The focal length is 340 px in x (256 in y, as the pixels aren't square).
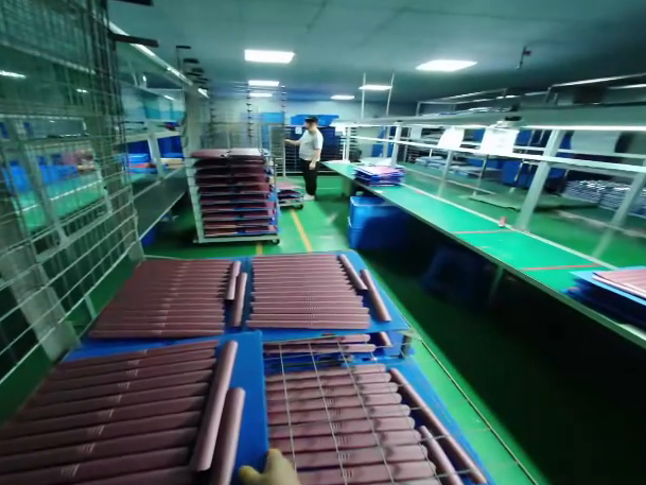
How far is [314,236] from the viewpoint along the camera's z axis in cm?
419.9

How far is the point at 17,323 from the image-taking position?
515mm

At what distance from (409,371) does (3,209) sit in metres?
0.819

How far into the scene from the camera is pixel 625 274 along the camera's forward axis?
4.305 ft

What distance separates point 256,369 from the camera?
0.577 metres

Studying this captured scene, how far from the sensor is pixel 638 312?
108.3 cm

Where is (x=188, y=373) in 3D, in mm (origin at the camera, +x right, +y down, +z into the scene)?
(-230, 298, 569)

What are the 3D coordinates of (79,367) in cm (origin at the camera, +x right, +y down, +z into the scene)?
(-43.3, 29.4, 58.3)

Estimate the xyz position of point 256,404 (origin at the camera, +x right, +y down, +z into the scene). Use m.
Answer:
(-0.100, 0.325, 0.506)

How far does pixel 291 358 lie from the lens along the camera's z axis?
775 mm

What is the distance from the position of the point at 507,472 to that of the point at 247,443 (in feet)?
4.347

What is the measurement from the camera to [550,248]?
1.754 meters

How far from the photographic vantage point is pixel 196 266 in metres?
1.063

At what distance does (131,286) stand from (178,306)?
8.37 inches

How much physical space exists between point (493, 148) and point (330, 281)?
1.652 metres

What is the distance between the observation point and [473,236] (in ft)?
6.319
